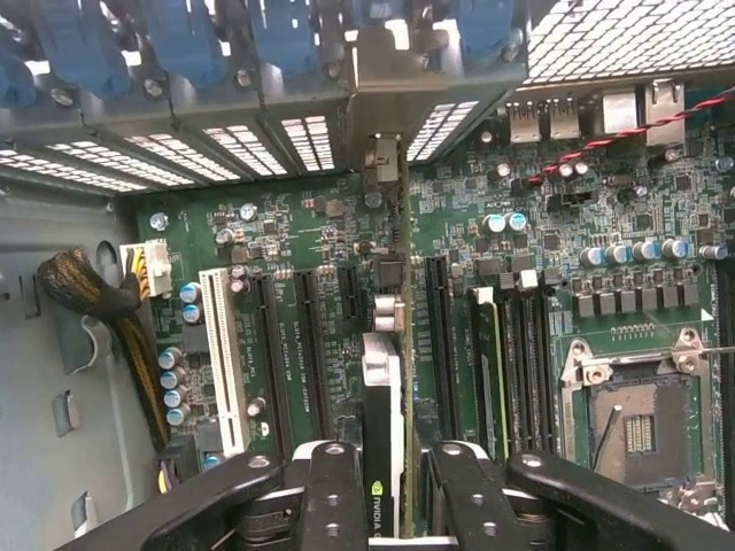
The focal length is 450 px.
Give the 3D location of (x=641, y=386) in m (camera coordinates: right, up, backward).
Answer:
(0.136, -0.052, -0.222)

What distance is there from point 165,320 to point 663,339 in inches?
9.56

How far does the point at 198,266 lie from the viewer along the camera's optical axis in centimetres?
21.2

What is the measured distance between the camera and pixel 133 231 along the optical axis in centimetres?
21.8

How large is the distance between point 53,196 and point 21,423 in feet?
0.259

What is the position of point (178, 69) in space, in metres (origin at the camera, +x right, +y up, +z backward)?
(-0.039, 0.044, -0.092)

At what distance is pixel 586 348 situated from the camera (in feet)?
0.723

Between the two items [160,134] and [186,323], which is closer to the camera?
[160,134]

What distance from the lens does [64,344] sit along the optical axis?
16.1 centimetres

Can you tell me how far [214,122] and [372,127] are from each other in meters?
0.043

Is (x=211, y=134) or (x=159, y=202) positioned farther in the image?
(x=159, y=202)

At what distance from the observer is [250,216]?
0.688 feet

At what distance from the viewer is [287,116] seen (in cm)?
11.3

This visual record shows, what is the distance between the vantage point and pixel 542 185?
0.214m

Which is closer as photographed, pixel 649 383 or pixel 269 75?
pixel 269 75

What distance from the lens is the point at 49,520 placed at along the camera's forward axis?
5.70 inches

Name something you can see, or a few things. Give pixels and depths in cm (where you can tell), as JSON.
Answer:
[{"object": "red-and-black twisted wire", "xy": [671, 119]}, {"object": "bare processor socket", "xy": [632, 426], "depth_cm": 22.4}, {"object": "motherboard", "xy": [311, 230], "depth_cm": 21.3}, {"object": "gpu", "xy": [381, 380]}]

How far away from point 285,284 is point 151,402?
82 millimetres
